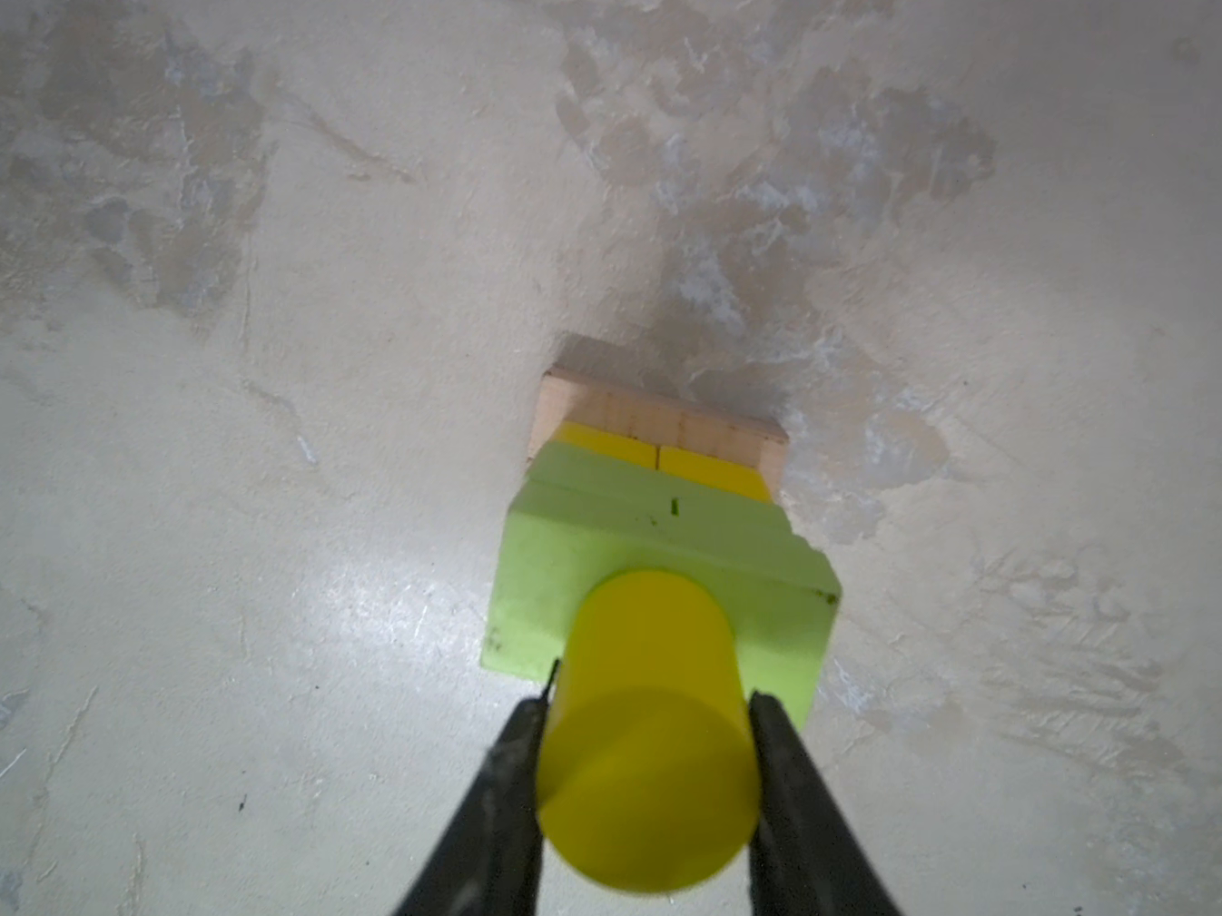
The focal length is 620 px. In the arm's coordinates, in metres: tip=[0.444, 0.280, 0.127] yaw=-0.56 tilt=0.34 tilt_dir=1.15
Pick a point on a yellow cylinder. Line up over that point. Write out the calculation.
Yellow cylinder: at (647, 733)
Where the gripper would land: (638, 744)
Gap right in the image ≈ 0.002 m
Gap up in the image ≈ 0.012 m
Image right, in the arm's axes = (cos(yaw), sin(yaw)) = (cos(-0.56), sin(-0.56)) = (0.847, -0.531)
Image up, in the arm's axes = (-sin(yaw), cos(yaw)) = (0.531, 0.847)
Move = gap right * image right + gap up * image up = 0.002 * (0.847, -0.531) + 0.012 * (0.531, 0.847) = (0.008, 0.009) m
Goal = tip + move = (0.444, 0.280) + (0.008, 0.009) = (0.452, 0.289) m
Distance to move = sqrt(0.008^2 + 0.009^2) = 0.012 m
Lined up to begin with (within 0.02 m)? 0.012 < 0.02, so yes
